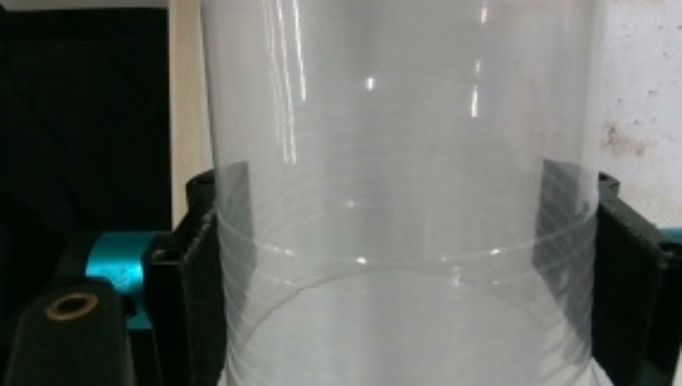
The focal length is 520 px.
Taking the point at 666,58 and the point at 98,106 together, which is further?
the point at 98,106

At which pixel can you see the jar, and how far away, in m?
(397, 129), 0.060 m

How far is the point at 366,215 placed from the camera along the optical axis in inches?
2.42

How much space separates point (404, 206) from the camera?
6.1cm

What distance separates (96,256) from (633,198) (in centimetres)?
21.0

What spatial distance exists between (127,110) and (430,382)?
36.0cm

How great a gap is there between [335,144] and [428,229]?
0.015 m

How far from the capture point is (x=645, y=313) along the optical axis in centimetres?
6.5

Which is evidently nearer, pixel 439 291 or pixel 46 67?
pixel 439 291

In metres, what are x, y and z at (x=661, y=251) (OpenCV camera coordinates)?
(0.040, 0.007, 0.064)

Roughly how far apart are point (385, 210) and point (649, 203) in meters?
0.193

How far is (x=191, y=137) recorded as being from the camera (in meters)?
0.222

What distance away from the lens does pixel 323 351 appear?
0.065 metres

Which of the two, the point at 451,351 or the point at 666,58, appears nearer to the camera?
the point at 451,351

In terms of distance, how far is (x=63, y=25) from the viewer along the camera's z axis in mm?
447

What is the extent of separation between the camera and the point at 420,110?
0.060 metres

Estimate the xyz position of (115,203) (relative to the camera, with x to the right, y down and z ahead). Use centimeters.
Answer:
(-15.6, 0.7, 35.9)

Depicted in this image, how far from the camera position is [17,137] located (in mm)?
354
